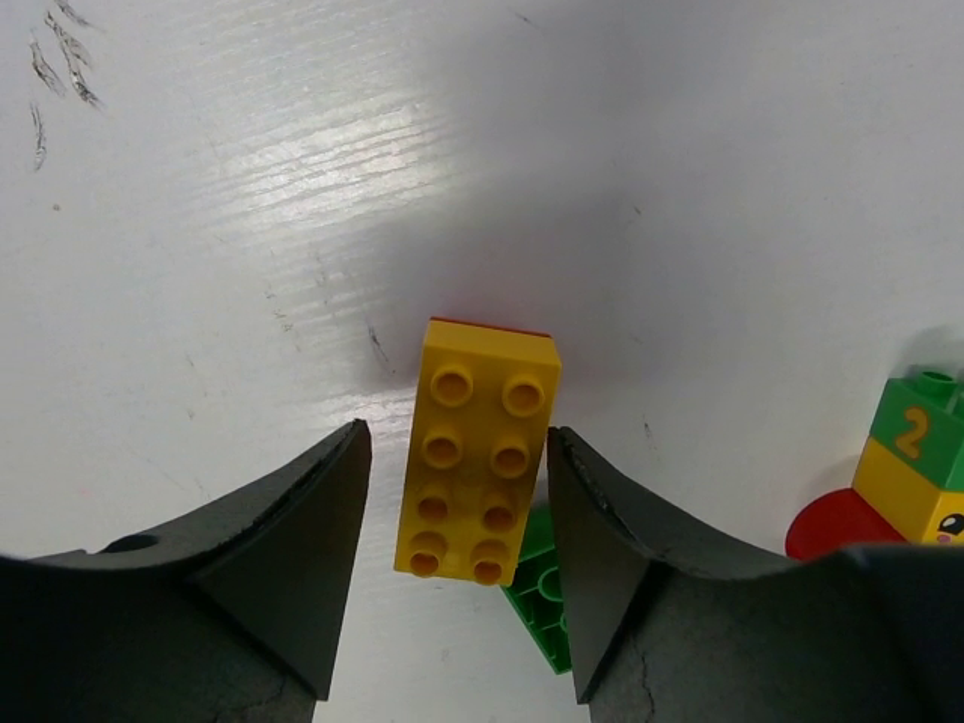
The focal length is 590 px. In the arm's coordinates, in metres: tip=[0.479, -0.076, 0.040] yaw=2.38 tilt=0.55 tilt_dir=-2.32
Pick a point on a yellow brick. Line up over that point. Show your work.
Yellow brick: at (482, 454)
Spot straight below the gripper: (456, 435)
Gap right in the image ~ 0.007 m
Gap up in the image ~ 0.000 m
Image right, in the arm's axes = (cos(yaw), sin(yaw)) = (cos(2.38), sin(2.38)) = (-0.724, 0.690)
Image up, in the arm's axes = (-sin(yaw), cos(yaw)) = (-0.690, -0.724)
Move = gap right * image right + gap up * image up = 0.007 * (-0.724, 0.690) + 0.000 * (-0.690, -0.724) = (-0.005, 0.005) m
Target = tip + move = (0.479, -0.076) + (-0.005, 0.005) = (0.474, -0.071) m
Length of the move = sqrt((-0.005)**2 + 0.005**2) = 0.007 m
Lined up before the move (within 0.02 m)? 0.007 < 0.02, so yes
